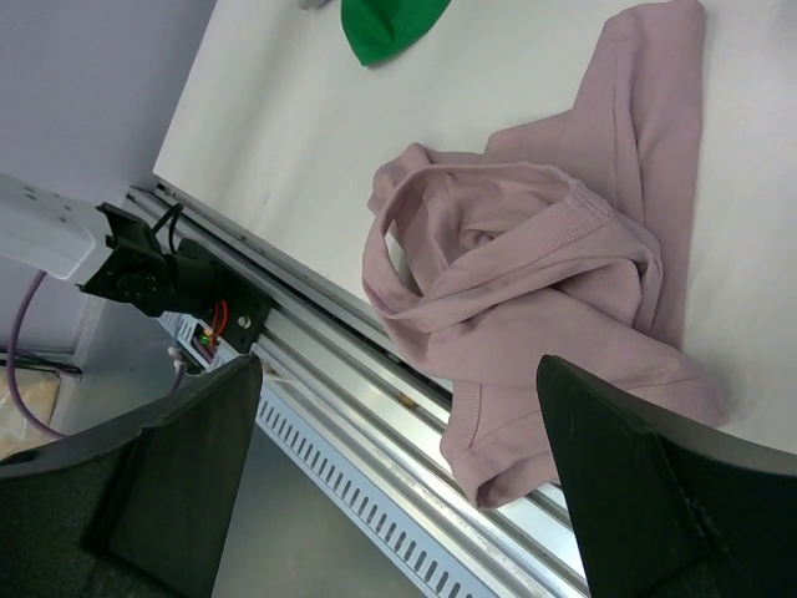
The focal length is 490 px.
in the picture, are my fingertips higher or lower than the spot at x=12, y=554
Higher.
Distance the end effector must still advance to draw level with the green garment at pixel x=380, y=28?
Approximately 41.3 cm.
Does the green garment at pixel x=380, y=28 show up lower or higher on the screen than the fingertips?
Higher.
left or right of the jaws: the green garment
Left.
